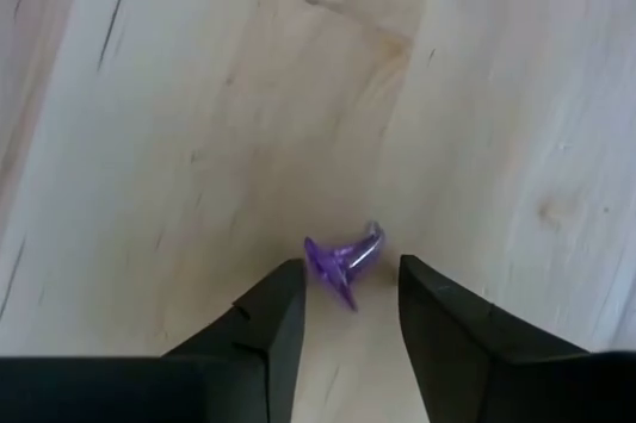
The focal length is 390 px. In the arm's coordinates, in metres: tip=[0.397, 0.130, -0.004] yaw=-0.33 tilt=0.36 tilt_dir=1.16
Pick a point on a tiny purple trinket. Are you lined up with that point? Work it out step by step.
Tiny purple trinket: at (345, 262)
Spot straight below the gripper: (359, 278)
Gap right in the image: about -0.005 m
Gap up in the image: about 0.005 m
Image right, in the arm's axes = (cos(yaw), sin(yaw)) = (cos(-0.33), sin(-0.33)) = (0.946, -0.324)
Image up, in the arm's axes = (-sin(yaw), cos(yaw)) = (0.324, 0.946)
Move = gap right * image right + gap up * image up = -0.005 * (0.946, -0.324) + 0.005 * (0.324, 0.946) = (-0.003, 0.006) m
New position = tip + move = (0.397, 0.130) + (-0.003, 0.006) = (0.394, 0.136) m
Distance to move = sqrt((-0.003)^2 + 0.006^2) = 0.007 m
Lined up (within 0.02 m)? 0.007 < 0.02, so yes
